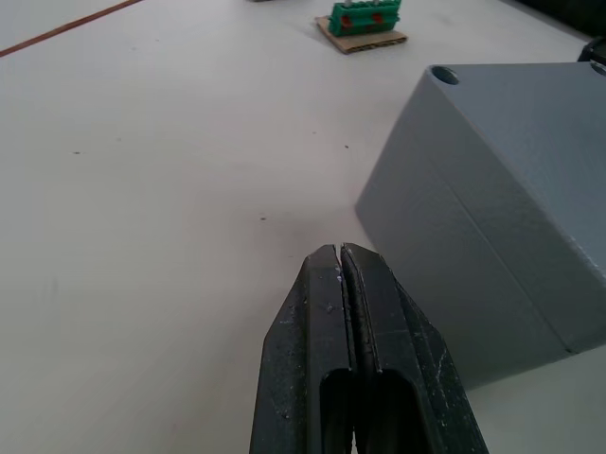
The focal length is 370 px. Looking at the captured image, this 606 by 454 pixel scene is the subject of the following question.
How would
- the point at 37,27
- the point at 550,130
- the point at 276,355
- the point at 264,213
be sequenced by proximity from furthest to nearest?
the point at 37,27, the point at 264,213, the point at 550,130, the point at 276,355

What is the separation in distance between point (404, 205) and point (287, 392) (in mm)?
65

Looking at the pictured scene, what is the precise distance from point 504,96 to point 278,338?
0.08m

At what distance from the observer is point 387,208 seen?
0.11 metres

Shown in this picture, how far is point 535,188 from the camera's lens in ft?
0.24

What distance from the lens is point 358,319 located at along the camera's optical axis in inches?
2.63

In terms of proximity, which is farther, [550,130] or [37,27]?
[37,27]

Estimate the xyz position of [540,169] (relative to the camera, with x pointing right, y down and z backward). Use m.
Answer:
(0.049, -0.012, -0.077)

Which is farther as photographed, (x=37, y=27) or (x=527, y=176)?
(x=37, y=27)

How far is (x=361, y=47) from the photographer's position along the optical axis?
0.680 feet

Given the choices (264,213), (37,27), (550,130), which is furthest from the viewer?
(37,27)

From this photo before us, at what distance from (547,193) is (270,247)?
0.253 feet

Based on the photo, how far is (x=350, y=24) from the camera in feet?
0.65

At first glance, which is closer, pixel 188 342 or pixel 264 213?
pixel 188 342

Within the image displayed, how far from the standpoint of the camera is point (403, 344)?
61mm

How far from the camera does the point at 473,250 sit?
8.6cm

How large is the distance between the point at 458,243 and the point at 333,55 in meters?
0.15

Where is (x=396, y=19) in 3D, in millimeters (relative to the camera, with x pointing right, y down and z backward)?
(54, -121, -216)

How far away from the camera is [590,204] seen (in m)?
0.07

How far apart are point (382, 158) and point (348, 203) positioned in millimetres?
30

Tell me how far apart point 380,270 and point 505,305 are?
0.092 feet

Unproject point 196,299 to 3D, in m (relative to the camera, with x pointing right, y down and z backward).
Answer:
(-0.031, 0.021, -0.105)

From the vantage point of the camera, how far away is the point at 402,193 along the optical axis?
105 mm
